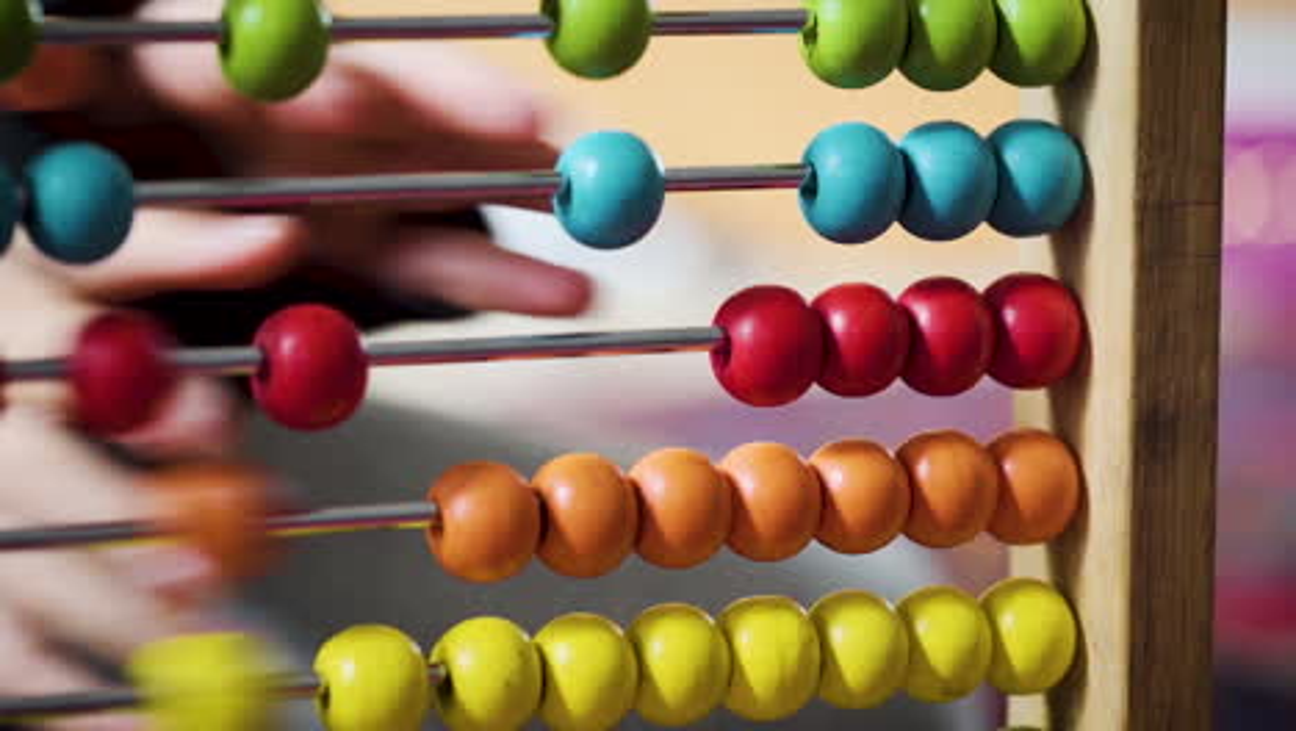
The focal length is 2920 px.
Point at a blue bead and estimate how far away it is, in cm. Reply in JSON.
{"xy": [78, 203], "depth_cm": 38.2}
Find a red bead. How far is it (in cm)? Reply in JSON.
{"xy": [311, 366], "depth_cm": 39.9}
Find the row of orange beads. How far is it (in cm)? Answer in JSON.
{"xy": [751, 502], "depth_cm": 42.5}
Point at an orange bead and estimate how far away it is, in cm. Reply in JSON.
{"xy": [220, 513], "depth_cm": 40.8}
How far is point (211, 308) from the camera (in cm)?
51.5
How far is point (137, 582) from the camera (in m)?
0.470
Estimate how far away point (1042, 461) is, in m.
0.442
